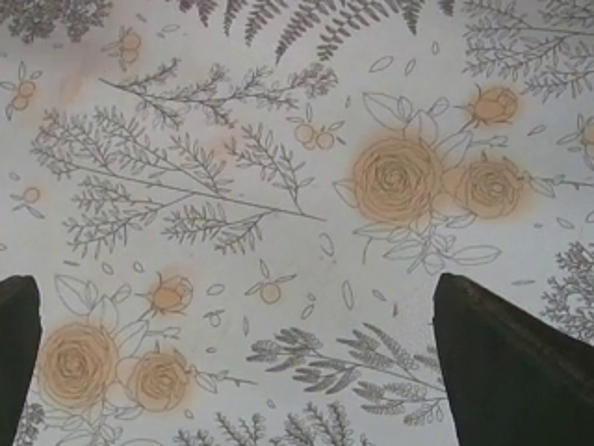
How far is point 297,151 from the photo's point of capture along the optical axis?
0.347 meters

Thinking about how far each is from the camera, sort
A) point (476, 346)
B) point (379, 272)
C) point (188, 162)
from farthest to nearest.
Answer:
point (188, 162) > point (379, 272) > point (476, 346)

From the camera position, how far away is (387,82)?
1.143 feet

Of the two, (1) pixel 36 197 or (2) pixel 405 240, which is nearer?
(2) pixel 405 240

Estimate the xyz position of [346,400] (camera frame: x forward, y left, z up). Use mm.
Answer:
(320, -21, -76)

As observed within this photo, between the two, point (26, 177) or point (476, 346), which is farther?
point (26, 177)

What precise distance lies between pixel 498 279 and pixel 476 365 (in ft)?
0.663

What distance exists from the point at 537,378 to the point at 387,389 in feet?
0.731

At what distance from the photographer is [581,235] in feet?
1.058

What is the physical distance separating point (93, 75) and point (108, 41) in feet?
0.065

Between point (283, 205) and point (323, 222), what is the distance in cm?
2.1

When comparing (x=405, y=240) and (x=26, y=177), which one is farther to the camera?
(x=26, y=177)

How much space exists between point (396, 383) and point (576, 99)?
15.1cm

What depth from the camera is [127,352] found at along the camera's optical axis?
0.336m

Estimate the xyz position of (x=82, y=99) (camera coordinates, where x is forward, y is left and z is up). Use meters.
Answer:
(0.367, 0.111, 0.064)

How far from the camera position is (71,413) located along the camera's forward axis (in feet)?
1.092

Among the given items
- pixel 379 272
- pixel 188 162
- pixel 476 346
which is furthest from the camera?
pixel 188 162

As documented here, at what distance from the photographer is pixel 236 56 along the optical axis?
36.1cm

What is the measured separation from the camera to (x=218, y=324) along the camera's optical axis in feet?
1.095

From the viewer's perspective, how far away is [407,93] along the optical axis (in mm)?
346

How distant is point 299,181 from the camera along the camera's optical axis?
343 millimetres

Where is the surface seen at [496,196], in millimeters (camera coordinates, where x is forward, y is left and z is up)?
(331, -88, 12)

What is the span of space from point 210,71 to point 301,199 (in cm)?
8.1
